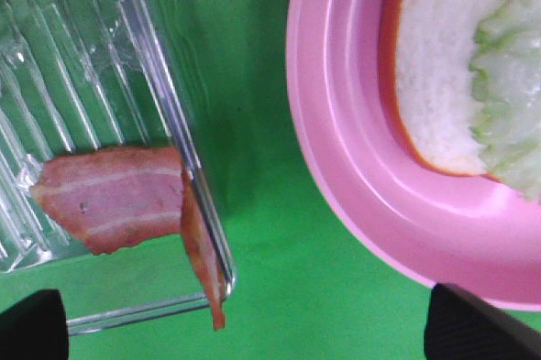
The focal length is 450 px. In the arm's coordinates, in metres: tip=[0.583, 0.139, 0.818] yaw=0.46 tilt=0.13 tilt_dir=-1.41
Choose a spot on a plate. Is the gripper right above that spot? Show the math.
Plate: at (466, 233)
Where the gripper would land: (251, 176)
Offset right in the image ≈ 0.092 m
Offset up in the image ≈ -0.017 m
Image right, in the arm's axes = (cos(yaw), sin(yaw)) = (cos(0.46), sin(0.46)) = (0.896, 0.444)
Image up, in the arm's axes = (-sin(yaw), cos(yaw)) = (-0.444, 0.896)
Move = offset right * image right + offset up * image up = 0.092 * (0.896, 0.444) + (-0.017) * (-0.444, 0.896) = (0.090, 0.026) m
Goal = tip + move = (0.583, 0.139) + (0.090, 0.026) = (0.673, 0.165) m
Length of the move = sqrt(0.090^2 + 0.026^2) = 0.094 m
Lined up (within 0.02 m)? 0.094 >= 0.02, so no
